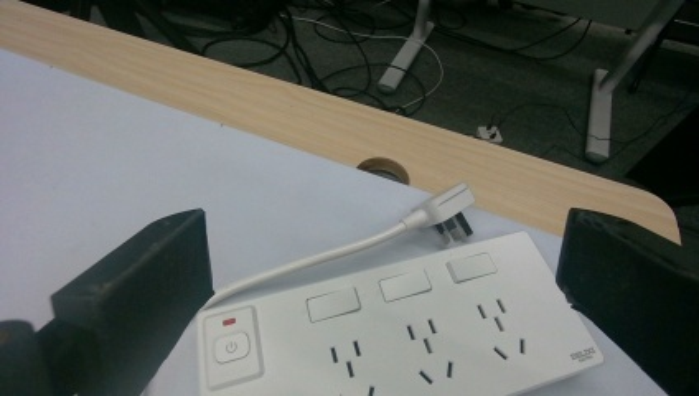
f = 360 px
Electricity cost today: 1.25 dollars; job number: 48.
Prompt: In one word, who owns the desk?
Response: Unknown

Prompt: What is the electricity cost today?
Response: The electricity cost today is 1.25 dollars.

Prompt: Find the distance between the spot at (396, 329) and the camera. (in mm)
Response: 199

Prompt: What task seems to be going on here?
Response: The gripper seems to be reaching for the white power strip or its plug.

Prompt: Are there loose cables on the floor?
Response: Yes, several cables are lying on the floor.

